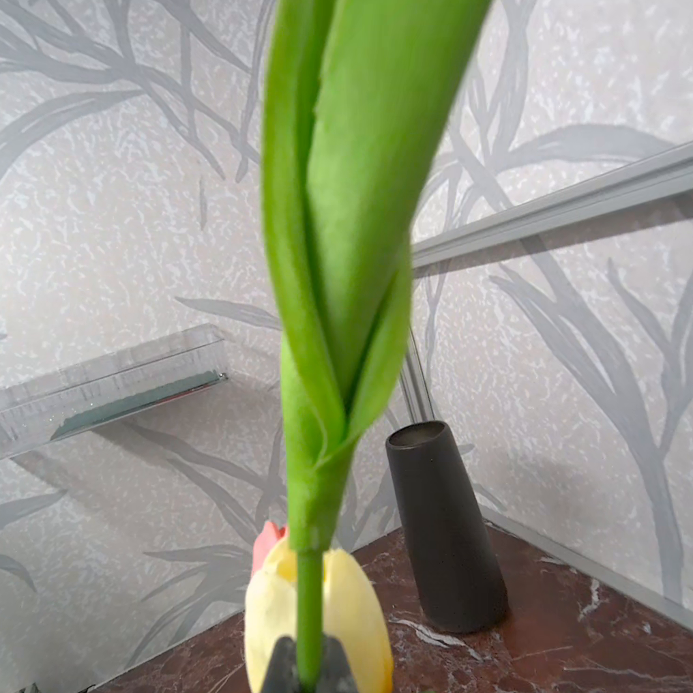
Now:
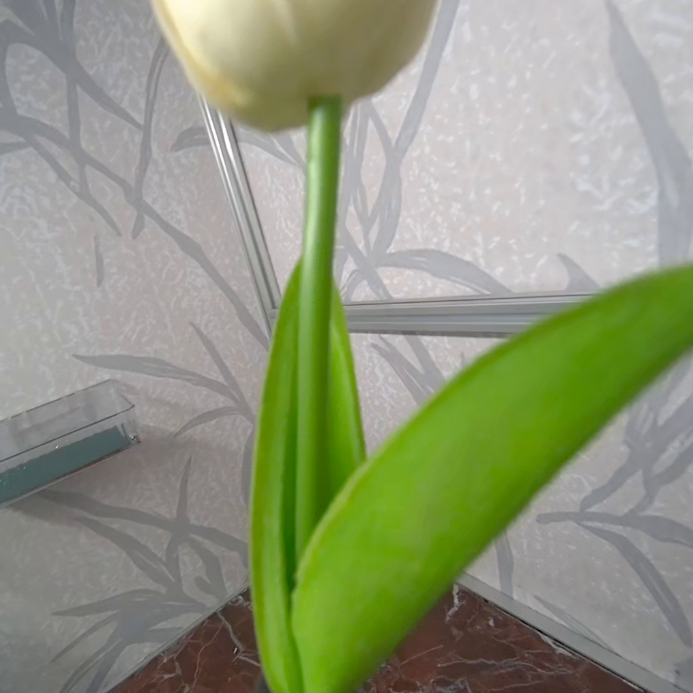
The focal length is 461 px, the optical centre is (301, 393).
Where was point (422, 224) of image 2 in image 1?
[555, 96]
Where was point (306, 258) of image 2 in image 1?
moved
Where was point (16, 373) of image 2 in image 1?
[124, 310]
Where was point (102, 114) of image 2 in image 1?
[212, 60]
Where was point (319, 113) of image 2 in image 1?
out of view
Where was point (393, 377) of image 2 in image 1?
[517, 315]
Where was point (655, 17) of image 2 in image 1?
out of view
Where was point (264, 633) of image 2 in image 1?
moved
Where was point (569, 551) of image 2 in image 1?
out of view
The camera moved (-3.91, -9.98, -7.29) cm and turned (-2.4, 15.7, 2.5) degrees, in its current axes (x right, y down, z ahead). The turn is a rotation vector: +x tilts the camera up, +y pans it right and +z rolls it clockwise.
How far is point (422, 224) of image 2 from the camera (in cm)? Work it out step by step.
In image 1: (555, 96)
Lens distortion: small, but non-square pixels can throw off triangulation
Depth by eye ~ 53.4 cm
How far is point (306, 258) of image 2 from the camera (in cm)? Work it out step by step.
In image 1: it moved, so can't triangulate
Depth by eye ~ 7.2 cm
